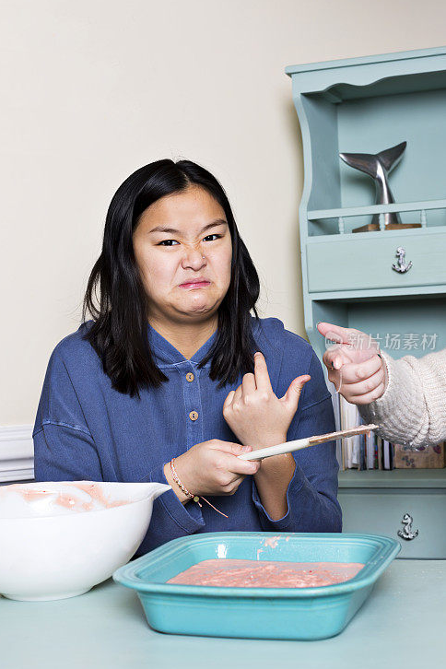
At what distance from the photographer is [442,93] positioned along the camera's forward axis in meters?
2.44

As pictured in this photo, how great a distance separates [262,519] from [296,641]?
0.58 metres

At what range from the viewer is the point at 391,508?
2234 mm

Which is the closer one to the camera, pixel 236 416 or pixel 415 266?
pixel 236 416

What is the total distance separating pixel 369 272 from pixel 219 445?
3.82ft

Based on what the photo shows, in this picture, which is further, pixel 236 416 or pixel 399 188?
pixel 399 188

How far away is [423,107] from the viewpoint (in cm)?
247

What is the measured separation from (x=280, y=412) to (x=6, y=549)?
0.45 m

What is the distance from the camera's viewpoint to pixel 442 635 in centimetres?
78

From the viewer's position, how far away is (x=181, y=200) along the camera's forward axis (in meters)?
1.47

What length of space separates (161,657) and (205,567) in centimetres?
23

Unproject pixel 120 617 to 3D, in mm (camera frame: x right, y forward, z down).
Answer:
(-114, 891, 316)

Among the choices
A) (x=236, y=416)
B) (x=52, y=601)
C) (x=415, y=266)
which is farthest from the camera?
(x=415, y=266)

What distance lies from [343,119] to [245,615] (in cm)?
205

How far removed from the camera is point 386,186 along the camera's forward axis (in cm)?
235

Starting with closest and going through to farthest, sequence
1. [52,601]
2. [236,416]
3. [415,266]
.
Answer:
[52,601] → [236,416] → [415,266]

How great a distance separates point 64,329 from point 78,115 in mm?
554

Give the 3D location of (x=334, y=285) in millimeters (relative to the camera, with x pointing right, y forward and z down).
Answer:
(307, 2221, -136)

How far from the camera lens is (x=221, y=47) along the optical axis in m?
2.37

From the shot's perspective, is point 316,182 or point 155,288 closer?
point 155,288

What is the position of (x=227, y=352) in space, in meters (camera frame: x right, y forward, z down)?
(0.01, 1.48, 0.03)

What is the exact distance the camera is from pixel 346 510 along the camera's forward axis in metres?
2.25

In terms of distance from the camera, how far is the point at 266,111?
7.98 feet
